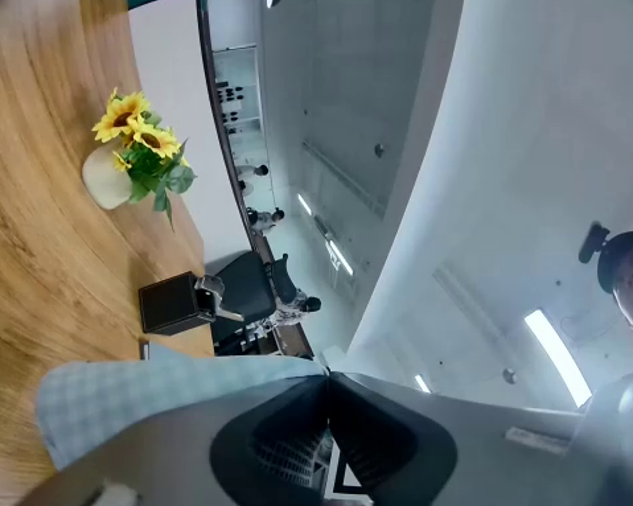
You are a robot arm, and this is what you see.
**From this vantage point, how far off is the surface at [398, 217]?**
about 168.8 centimeters

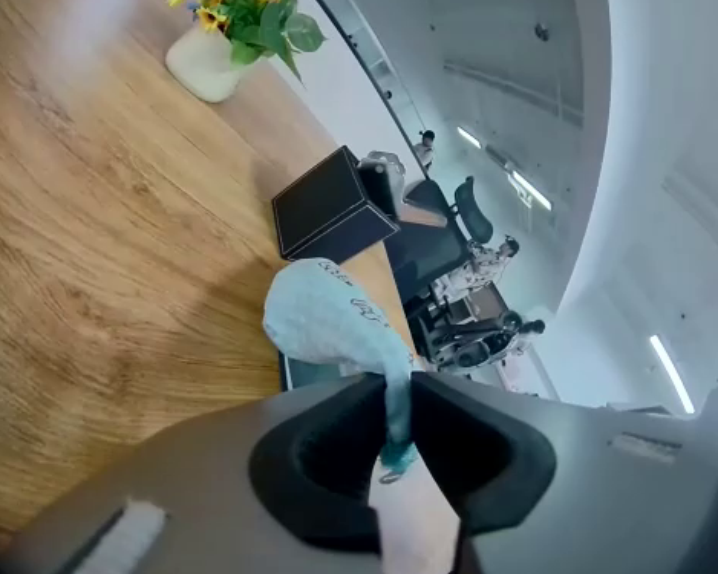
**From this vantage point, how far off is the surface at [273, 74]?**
about 45.8 centimeters

